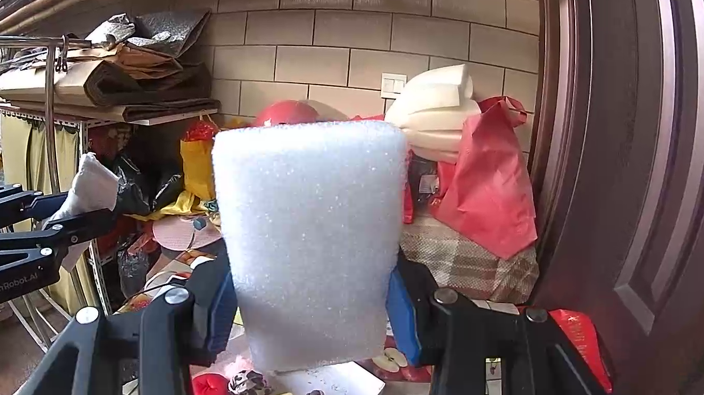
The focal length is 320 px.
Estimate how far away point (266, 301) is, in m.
0.086
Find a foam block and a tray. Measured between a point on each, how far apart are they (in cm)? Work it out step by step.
Foam block: pixel (309, 242), depth ~ 8.1 cm
Tray: pixel (357, 392), depth ~ 41.6 cm
Difference across the image ~ 38.5 cm
Depth difference = 41.6 - 8.1 = 33.5 cm
Distance = sqrt(difference across the image**2 + depth difference**2) = sqrt(38.5**2 + 33.5**2) = 51.0 cm
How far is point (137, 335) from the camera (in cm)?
6.2
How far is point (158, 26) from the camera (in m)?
1.157
